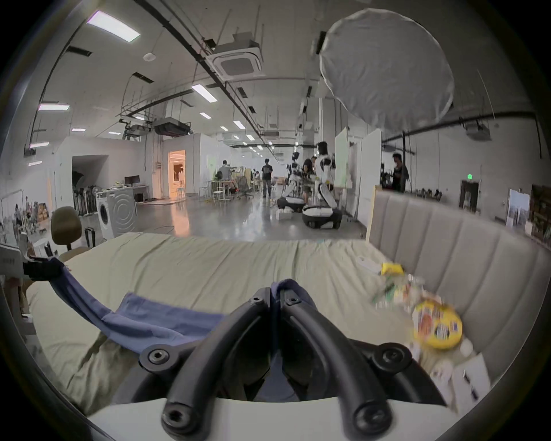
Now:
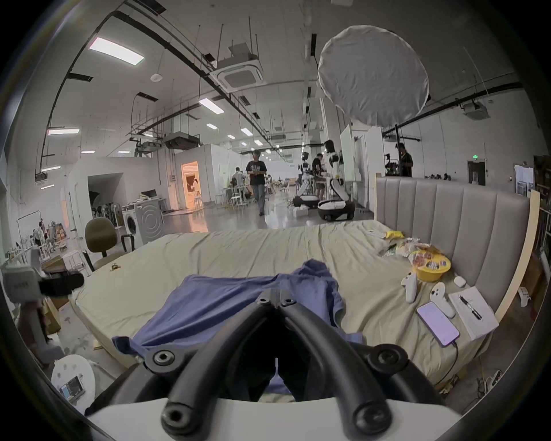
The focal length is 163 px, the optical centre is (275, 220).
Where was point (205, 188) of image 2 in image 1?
[190, 178]
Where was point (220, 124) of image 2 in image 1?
[214, 114]
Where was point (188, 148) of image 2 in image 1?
[177, 135]
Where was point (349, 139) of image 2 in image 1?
[344, 143]
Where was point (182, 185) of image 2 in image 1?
[167, 173]
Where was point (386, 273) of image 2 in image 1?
[378, 338]
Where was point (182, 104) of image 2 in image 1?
[177, 89]
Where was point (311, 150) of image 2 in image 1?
[303, 151]
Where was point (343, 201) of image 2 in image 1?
[330, 209]
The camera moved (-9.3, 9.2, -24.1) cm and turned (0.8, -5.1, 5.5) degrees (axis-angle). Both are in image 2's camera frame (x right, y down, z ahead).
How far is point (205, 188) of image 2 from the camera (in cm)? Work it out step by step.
Same point in image 1: (190, 178)
Lens distortion: too large to triangulate
Depth ≈ 706.7 cm
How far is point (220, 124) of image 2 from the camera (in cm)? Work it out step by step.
Same point in image 1: (214, 114)
Lens distortion: too large to triangulate
Depth ≈ 685.0 cm
